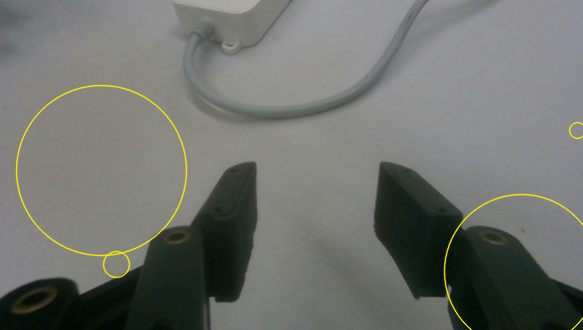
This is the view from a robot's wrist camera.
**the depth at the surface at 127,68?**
approx. 0.226 meters

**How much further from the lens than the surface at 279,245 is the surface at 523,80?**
approx. 0.051 meters

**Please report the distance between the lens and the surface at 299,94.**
approx. 0.200 meters

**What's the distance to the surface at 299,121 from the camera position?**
approx. 0.187 meters

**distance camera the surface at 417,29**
approx. 0.232 meters

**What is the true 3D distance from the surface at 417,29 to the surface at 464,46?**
approx. 0.037 meters

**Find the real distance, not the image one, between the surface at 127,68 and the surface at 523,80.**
approx. 0.281 meters

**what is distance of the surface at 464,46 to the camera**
approx. 0.218 meters

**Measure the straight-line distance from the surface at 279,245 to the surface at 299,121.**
approx. 0.079 meters

